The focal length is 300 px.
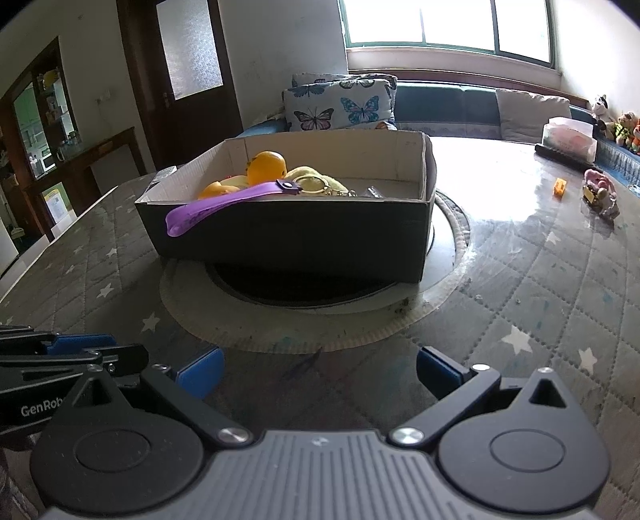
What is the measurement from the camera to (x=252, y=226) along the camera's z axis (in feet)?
0.751

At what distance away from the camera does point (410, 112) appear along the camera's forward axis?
5.226ft

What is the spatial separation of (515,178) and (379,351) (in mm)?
372

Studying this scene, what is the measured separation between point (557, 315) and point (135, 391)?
0.840 feet

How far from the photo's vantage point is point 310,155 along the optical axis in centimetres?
37.5

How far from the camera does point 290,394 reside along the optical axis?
0.540 feet

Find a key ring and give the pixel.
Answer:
(316, 186)

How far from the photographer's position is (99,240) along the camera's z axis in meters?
0.389

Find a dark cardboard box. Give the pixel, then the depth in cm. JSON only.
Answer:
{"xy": [300, 236], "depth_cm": 22.3}

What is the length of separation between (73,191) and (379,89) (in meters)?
2.857

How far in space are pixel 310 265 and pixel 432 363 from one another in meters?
0.142

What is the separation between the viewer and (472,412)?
0.216 feet

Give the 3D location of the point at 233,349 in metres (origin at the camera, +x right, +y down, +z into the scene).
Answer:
(-0.059, 0.050, 0.195)

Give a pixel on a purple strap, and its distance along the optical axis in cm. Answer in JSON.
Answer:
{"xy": [217, 202], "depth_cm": 20.4}

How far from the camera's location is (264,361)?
0.608 ft

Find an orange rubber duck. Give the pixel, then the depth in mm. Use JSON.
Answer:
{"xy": [266, 166], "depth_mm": 263}

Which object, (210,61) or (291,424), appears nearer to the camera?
(291,424)

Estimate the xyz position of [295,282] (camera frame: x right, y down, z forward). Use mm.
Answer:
(-20, 5, 243)

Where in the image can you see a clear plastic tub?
(568, 134)

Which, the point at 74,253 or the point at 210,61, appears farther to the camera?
the point at 210,61

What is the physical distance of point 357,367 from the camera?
17.3 cm

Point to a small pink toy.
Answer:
(600, 194)

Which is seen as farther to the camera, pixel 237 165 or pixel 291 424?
pixel 237 165
